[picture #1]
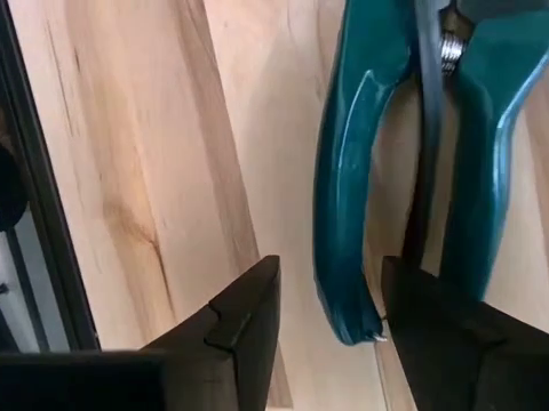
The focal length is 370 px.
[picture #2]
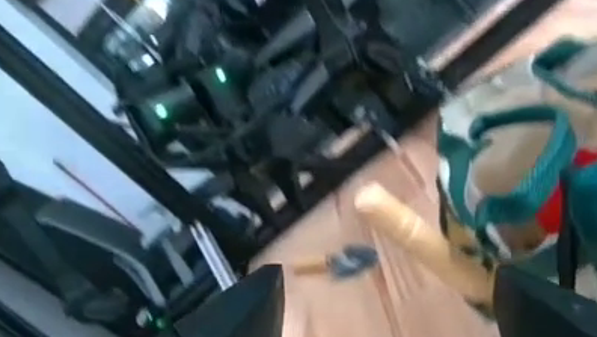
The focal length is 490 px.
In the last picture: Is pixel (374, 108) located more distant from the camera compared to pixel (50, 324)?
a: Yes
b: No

b

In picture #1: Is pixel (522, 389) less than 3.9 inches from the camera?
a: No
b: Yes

b

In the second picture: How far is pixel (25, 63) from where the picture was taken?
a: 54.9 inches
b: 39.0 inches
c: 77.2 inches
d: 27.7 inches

d

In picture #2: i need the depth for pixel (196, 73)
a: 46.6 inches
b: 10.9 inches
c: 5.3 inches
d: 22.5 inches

d

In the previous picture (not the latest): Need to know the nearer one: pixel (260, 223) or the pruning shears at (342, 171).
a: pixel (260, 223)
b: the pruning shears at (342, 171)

b

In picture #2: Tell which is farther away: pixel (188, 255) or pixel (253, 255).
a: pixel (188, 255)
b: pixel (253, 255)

a

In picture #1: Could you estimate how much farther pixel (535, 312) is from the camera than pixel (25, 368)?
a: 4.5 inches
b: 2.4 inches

b

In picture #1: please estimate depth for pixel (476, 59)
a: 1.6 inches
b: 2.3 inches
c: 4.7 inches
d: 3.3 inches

d

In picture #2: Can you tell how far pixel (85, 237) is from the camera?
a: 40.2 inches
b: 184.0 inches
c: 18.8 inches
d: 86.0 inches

d

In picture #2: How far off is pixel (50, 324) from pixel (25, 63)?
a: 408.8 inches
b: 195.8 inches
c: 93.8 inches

c

